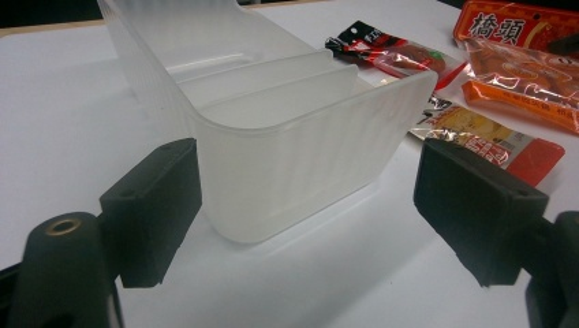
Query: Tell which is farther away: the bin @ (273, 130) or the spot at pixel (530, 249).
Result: The bin @ (273, 130) is further.
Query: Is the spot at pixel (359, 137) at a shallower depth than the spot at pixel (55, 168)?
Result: Yes.
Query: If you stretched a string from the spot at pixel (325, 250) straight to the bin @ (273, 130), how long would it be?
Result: roughly 99 millimetres
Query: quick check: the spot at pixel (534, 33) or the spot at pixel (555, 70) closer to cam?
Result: the spot at pixel (555, 70)
